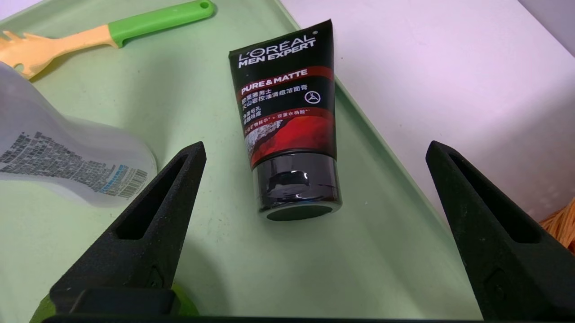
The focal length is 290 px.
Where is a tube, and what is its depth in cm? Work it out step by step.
Pixel: (287, 116)
Opposite edges: (244, 134), (335, 116)
Span in pixels = sqrt((335 - 244)**2 + (134 - 116)**2) = 93 px
True span ~ 5.4 cm
Distance = focal length * true span / span in pixels = 290 * 5.4 / 93 = 16.8 cm
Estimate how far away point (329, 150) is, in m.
0.156
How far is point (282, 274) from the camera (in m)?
0.181
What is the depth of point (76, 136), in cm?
12.3
